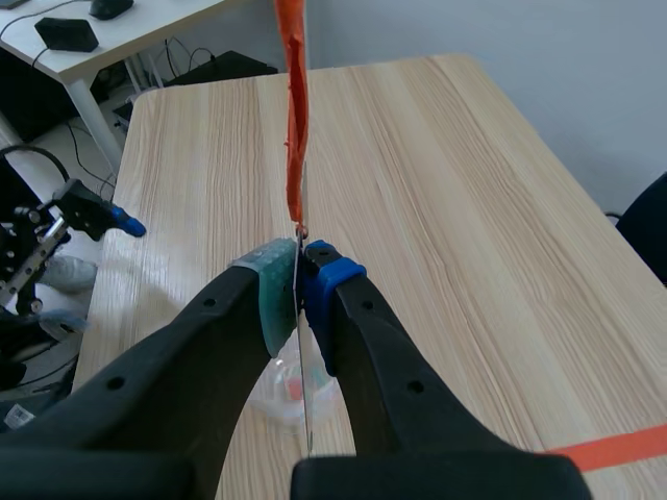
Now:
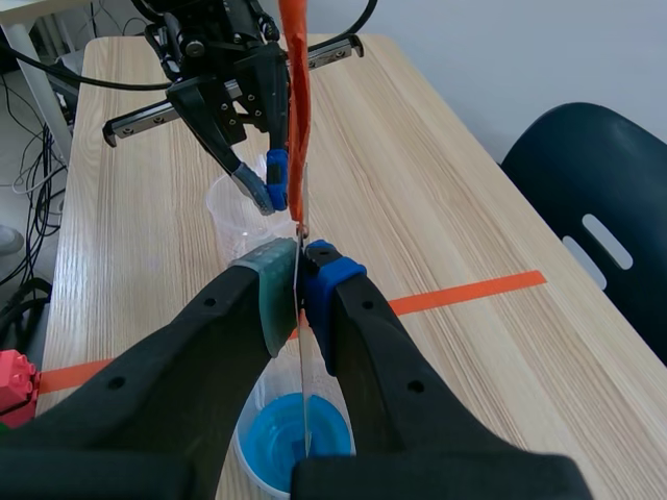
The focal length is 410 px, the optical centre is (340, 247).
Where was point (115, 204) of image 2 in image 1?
[140, 306]
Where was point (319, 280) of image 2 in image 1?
on the gripper
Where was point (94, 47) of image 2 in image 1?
[142, 104]
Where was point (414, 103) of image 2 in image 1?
[503, 147]
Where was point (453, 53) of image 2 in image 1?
[553, 65]
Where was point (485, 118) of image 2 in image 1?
[593, 140]
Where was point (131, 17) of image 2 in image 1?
[198, 47]
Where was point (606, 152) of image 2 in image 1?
out of view
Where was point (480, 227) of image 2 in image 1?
[600, 342]
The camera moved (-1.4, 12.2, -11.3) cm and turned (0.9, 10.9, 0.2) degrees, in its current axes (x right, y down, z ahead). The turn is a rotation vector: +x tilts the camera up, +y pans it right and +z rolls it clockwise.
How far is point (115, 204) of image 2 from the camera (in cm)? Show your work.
Same point in image 1: (140, 306)
Lens distortion: small
Corrected for the turn = (140, 306) rotated by (-0.9, -10.9, -0.2) degrees = (32, 321)
Parallax in y = 321 − 204 = 117 px
Pixels from centre = 321 − 247 = 74 px
Depth = (focal length × move down − pixels from centre × move ahead) / parallax = (410 × 12.2 − 74 × (-11.3)) / 117 = (5002 − (-836.2)) / 117 = 5838.2 / 117 = 49.9 cm
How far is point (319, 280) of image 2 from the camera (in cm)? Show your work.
Same point in image 1: it moves with the camera, so can't triangulate
Depth by eye ≈ 10.2 cm
